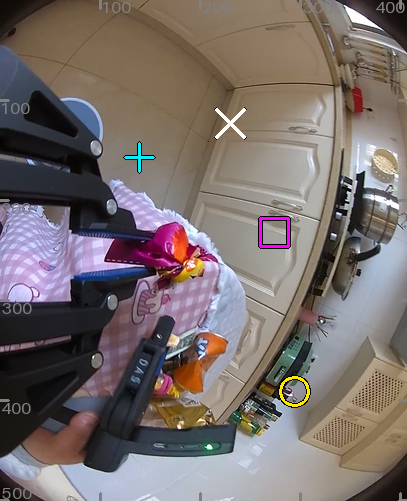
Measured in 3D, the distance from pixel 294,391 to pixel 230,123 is 1911 mm.
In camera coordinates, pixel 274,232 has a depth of 768 mm.
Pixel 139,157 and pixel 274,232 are 706 mm apart.
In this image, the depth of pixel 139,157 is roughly 813 mm.
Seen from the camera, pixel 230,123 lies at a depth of 951 mm.
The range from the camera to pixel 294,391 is 1045 mm.
